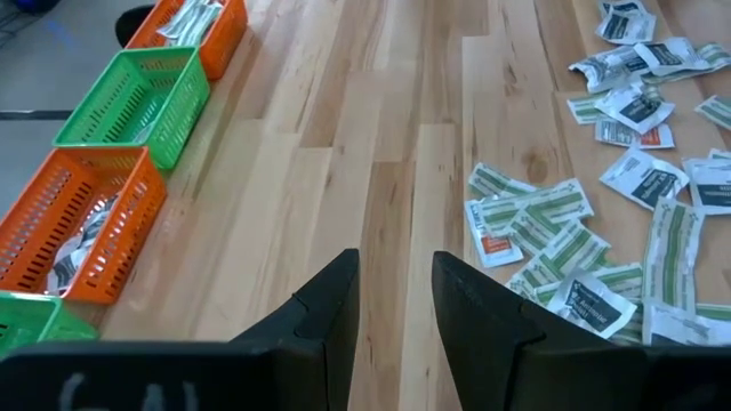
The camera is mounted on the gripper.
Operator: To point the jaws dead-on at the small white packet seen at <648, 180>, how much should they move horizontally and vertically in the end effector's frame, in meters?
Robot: You'd move 0.223 m right and 0.027 m down.
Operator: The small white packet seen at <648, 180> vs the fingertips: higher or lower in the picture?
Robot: In the picture, the small white packet seen at <648, 180> appears higher than the fingertips.
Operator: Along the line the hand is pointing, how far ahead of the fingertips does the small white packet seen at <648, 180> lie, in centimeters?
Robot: About 19.9 cm, forward only.
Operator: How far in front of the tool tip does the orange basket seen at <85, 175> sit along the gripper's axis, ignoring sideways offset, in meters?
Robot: 0.280 m from the fingertips.
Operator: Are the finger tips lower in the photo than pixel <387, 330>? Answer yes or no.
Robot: No.
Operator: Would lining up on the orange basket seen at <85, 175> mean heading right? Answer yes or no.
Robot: No.
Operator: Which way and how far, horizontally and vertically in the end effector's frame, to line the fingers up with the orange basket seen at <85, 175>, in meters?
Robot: Move the gripper 0.311 m left and 0.044 m down.
